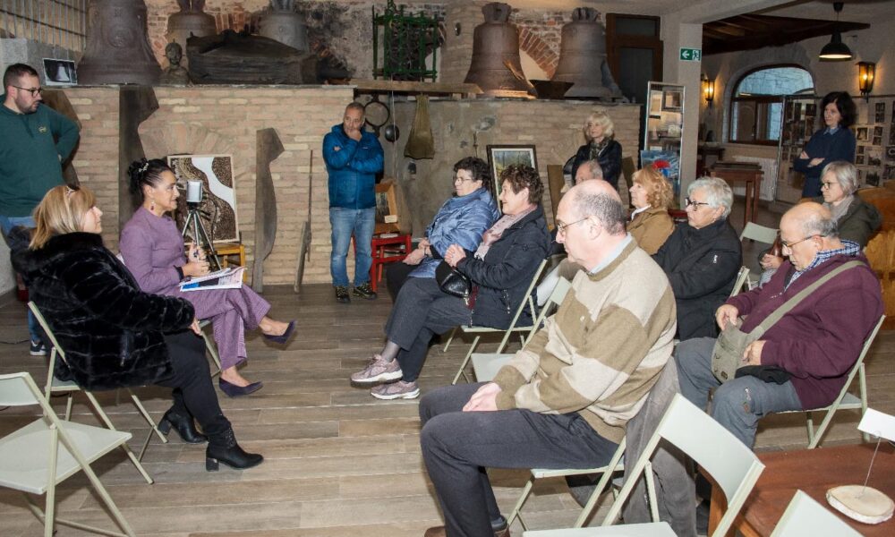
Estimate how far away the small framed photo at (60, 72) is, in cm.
657.8
